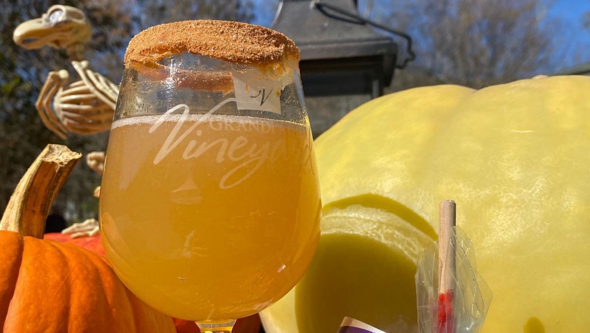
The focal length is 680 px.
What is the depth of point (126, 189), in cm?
29.9
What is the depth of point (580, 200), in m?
0.307
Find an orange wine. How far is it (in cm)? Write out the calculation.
Position in the image: (210, 211)
Edges: (102, 200), (318, 221)
Span in the image = √((318 − 102)² + (221 − 200)²) = 217 px
True span ≈ 9.4 cm
Depth = focal length × true span / span in the image = 680 × 9.4 / 217 = 29.5 cm
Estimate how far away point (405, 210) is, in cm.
32.9
